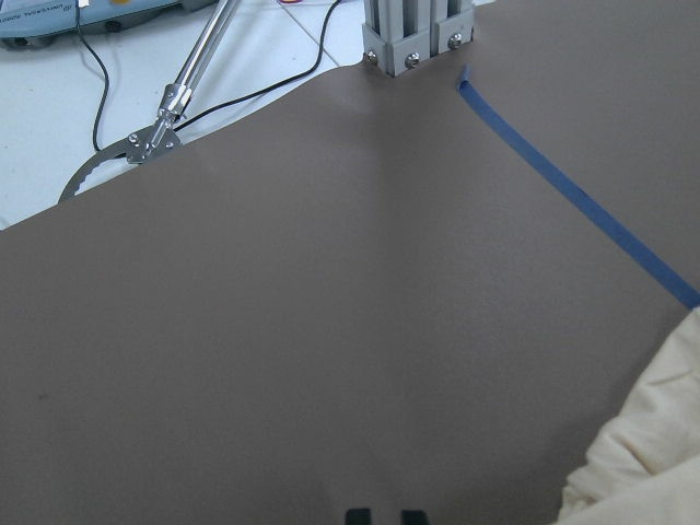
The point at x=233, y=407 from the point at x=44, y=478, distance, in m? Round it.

0.08

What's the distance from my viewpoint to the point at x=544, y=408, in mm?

209

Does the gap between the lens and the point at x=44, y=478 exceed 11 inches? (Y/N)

N

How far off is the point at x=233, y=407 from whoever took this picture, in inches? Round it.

9

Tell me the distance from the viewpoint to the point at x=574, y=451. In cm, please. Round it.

20

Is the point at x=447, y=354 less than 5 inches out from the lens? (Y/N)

N

